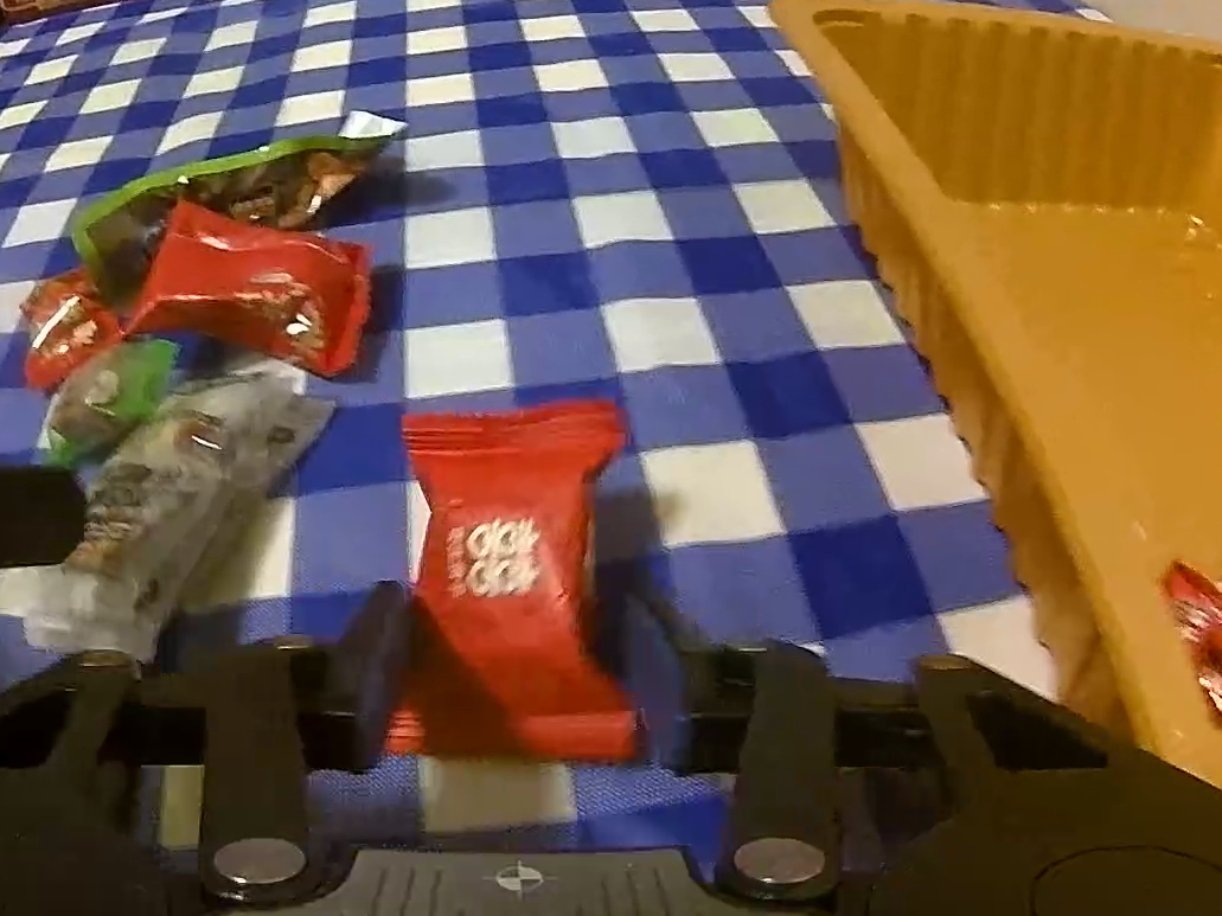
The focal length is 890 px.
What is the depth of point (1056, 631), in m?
0.149
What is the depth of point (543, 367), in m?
0.230
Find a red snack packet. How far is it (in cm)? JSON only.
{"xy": [516, 594], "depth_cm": 13.5}
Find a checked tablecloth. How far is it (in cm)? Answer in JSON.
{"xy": [640, 72], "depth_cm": 35.2}
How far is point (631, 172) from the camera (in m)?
0.295
